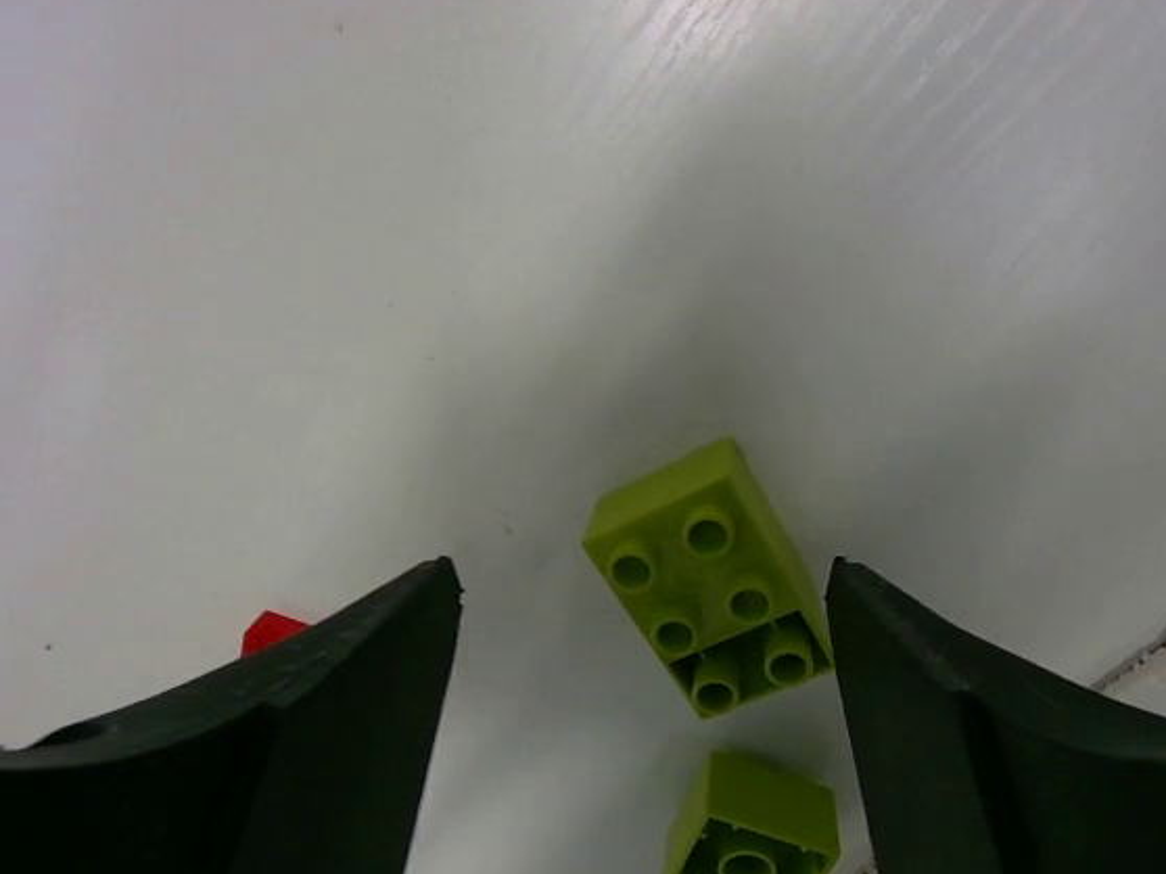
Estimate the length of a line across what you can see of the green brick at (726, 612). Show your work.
Real size ≈ 5.0 cm
Edge pixels: (648, 475), (772, 691)
Size in the image = √((772 − 648)² + (691 − 475)²) = 249 px
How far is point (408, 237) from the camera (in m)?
0.15
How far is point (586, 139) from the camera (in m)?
0.14
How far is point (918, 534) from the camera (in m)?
0.17
